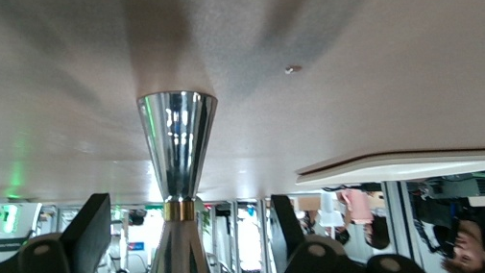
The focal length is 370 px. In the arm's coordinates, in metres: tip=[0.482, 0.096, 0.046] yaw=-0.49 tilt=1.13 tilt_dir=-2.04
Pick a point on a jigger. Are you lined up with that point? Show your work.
Jigger: at (178, 166)
Spot straight below the gripper: (189, 224)
Gap right in the picture ≈ -0.004 m
Gap up in the picture ≈ -0.002 m
Picture right, in the arm's axes = (cos(yaw), sin(yaw)) = (cos(-0.49), sin(-0.49)) = (0.882, -0.471)
Picture up, in the arm's axes = (-sin(yaw), cos(yaw)) = (0.471, 0.882)
Move = gap right × picture right + gap up × picture up = -0.004 × (0.882, -0.471) + (-0.002) × (0.471, 0.882) = (-0.004, 0.000) m
New position = tip + move = (0.482, 0.096) + (-0.004, 0.000) = (0.478, 0.096) m
Distance to move = √((-0.004)² + 0.000²) = 0.004 m
Lined up (within 0.02 m)? 0.004 < 0.02, so yes
